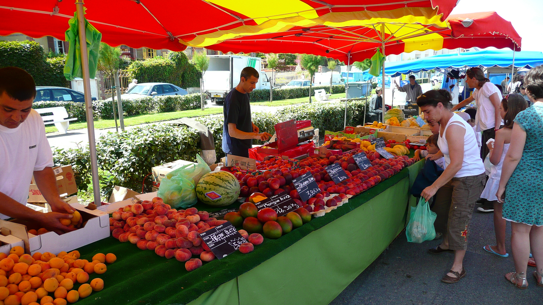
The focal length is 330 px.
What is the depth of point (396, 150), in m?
4.102
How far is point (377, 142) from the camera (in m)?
4.219
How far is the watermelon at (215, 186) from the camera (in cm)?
232.2
